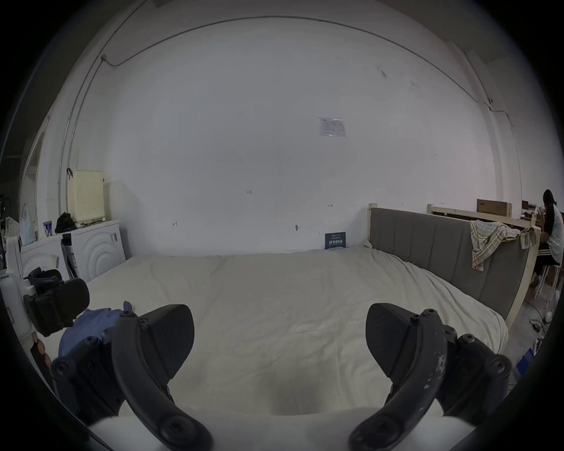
From where this photo was taken, how far away is the surface at (x=280, y=203)? A rough figure will do. Don't use digits.
Answer: Four feet
Distance between the surface at (x=214, y=253) and the surface at (x=153, y=284) please
A rough figure will do. Don't use digits.
Answer: Two feet
Tell which is farther away: the surface at (x=350, y=115) or the surface at (x=153, y=284).
Answer: The surface at (x=350, y=115)
Compute the depth of the surface at (x=214, y=253) in camera coordinates. A rough figure will do. Don't use digits.
Answer: Four feet
Determine the distance from the surface at (x=314, y=218) to the surface at (x=280, y=203). A rough figure will do. Don't use digits.
Answer: One foot
Can you tell how far the surface at (x=361, y=212) is from the camera? A rough figure will do. Don't use digits.
Answer: Four feet
At what distance from the camera does the surface at (x=400, y=187) appear? A rough figure will do. Don't use digits.
Answer: Four feet
For this image, determine the depth of the surface at (x=314, y=218). A rough figure will do. Don't use digits.
Answer: Four feet
